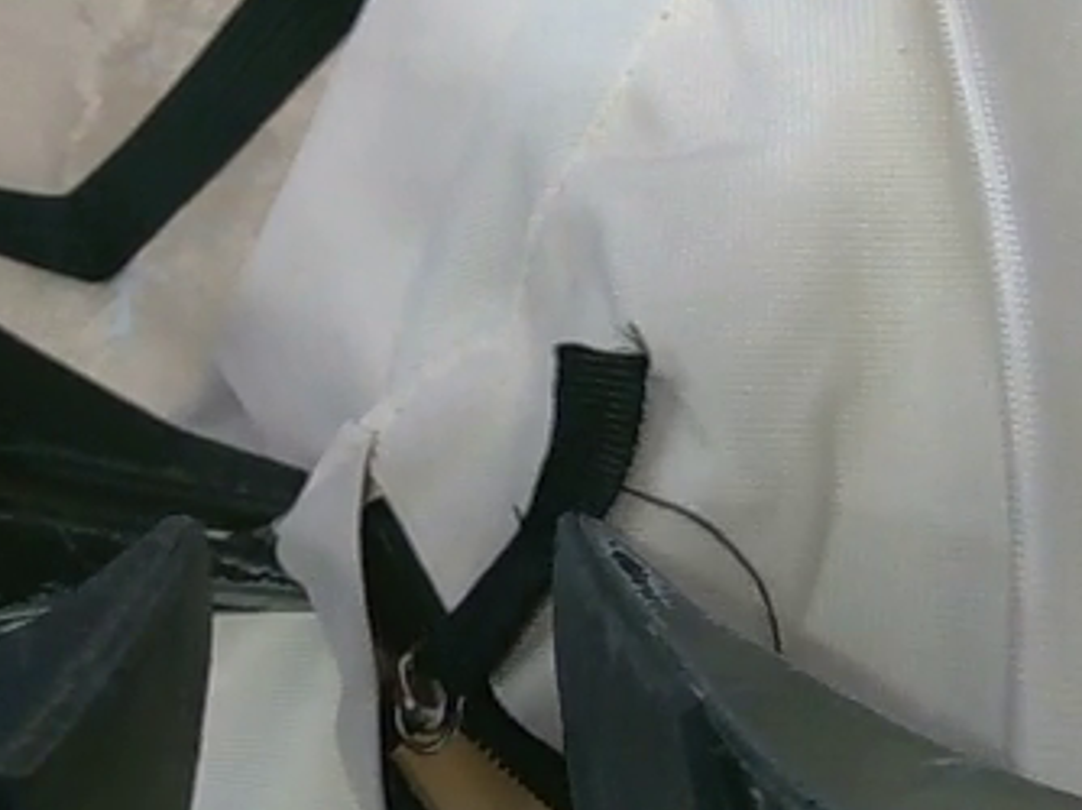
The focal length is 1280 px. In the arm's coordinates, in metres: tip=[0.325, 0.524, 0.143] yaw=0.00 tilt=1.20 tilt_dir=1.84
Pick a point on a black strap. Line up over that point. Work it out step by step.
Black strap: pixel (186, 131)
Spot straight below the gripper: (497, 567)
Gap right in the picture ≈ -0.137 m
Gap up in the picture ≈ 0.133 m
Picture right, in the arm's axes = (cos(yaw), sin(yaw)) = (cos(0.00), sin(0.00)) = (1.000, 0.000)
Picture up, in the arm's axes = (-sin(yaw), cos(yaw)) = (0.000, 1.000)
Move = gap right × picture right + gap up × picture up = -0.137 × (1.000, 0.000) + 0.133 × (0.000, 1.000) = (-0.137, 0.133) m
New position = tip + move = (0.325, 0.524) + (-0.137, 0.133) = (0.188, 0.657) m
Distance to move = √((-0.137)² + 0.133²) = 0.191 m
Lined up before the move (within 0.02 m)? 0.191 ≥ 0.02, so no
